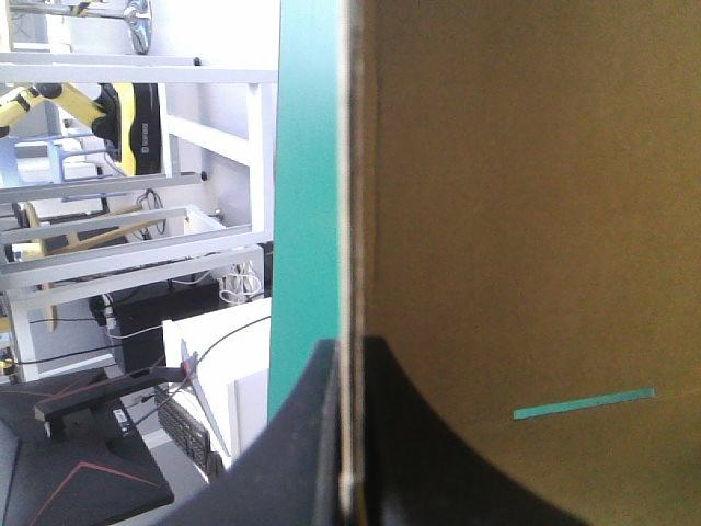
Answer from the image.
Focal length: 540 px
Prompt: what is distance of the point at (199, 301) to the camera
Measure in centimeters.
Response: roughly 276.1 centimeters

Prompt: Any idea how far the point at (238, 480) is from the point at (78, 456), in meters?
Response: roughly 1.568 meters

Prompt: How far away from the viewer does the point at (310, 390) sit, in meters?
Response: roughly 0.093 meters

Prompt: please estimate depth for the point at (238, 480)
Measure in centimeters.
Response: roughly 6.8 centimeters

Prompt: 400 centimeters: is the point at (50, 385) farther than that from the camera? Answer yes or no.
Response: no

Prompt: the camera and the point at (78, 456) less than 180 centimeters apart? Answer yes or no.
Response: yes

